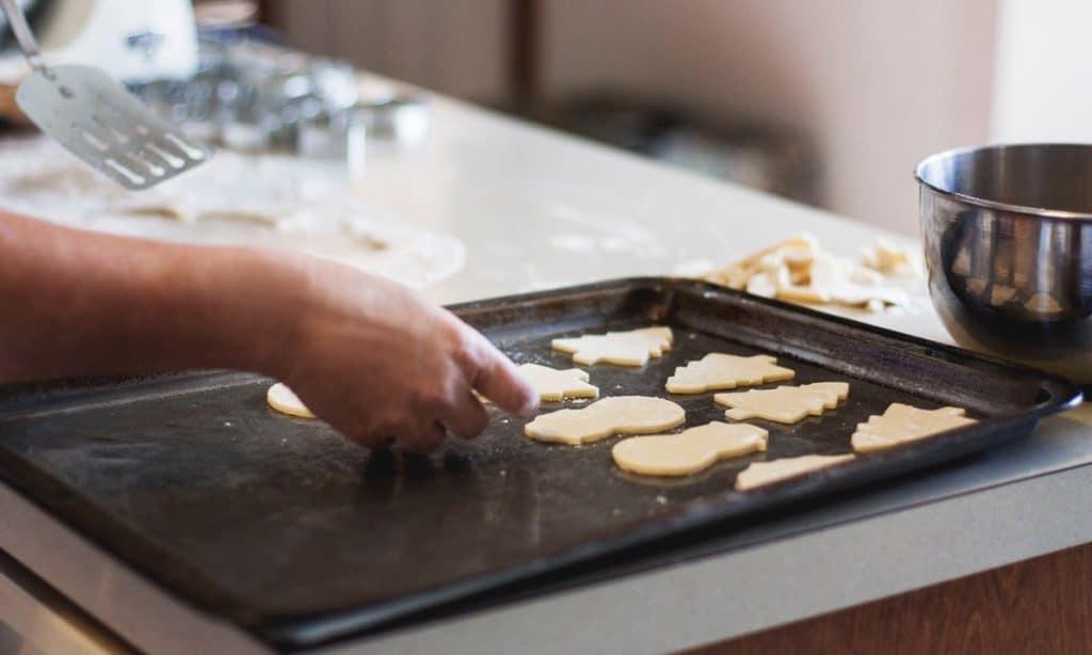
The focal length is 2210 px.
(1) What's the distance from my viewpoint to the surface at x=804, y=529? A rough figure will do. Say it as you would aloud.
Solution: Ninety-nine centimetres
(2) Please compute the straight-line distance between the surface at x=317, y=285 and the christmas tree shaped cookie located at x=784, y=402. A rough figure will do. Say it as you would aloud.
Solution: Twenty-seven centimetres
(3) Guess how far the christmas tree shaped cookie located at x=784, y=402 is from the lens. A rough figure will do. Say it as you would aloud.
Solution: One hundred twelve centimetres
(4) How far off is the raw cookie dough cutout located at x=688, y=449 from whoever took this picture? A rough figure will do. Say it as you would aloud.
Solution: One hundred five centimetres
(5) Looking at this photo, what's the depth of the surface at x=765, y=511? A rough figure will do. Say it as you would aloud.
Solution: Ninety-eight centimetres
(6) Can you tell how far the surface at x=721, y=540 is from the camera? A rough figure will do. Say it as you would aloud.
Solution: Ninety-seven centimetres
